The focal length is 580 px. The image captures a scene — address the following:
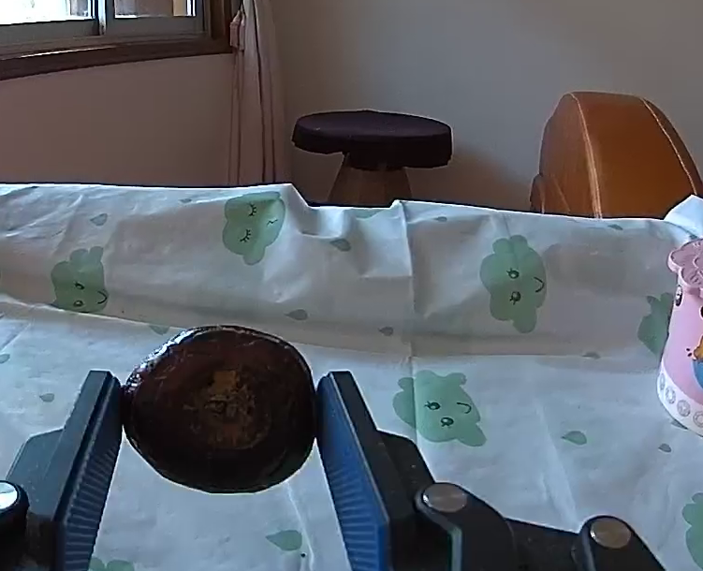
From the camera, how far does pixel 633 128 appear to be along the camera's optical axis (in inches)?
46.51

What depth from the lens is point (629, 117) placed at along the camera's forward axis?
47.62 inches

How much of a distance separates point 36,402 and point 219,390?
201 millimetres

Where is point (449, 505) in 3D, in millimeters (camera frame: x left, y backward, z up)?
(-16, -79, -32)

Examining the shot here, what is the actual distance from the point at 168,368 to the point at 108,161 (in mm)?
1784

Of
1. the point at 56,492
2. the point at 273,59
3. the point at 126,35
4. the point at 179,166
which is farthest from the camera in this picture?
the point at 273,59

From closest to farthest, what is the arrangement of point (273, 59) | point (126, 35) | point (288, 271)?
point (288, 271), point (126, 35), point (273, 59)

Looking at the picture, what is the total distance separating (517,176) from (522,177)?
25mm

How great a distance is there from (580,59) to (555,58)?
11.1cm

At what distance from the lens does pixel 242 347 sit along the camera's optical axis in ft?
0.386

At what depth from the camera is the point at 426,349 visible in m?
0.343

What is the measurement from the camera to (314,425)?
0.118 meters

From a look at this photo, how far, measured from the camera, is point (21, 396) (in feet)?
0.855

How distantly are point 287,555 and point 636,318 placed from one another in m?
0.273

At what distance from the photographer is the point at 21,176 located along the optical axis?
1367 millimetres

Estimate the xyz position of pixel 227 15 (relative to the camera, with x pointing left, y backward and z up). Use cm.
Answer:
(47.8, -214.8, 111.6)

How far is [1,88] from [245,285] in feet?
4.307

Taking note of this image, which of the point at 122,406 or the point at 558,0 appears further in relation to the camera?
the point at 558,0

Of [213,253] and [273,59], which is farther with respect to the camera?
[273,59]

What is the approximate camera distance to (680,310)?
0.282m

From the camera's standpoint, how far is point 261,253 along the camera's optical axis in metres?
0.365

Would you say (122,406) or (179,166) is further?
(179,166)

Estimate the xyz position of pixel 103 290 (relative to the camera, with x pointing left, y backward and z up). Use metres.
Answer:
(0.163, -0.354, -0.005)
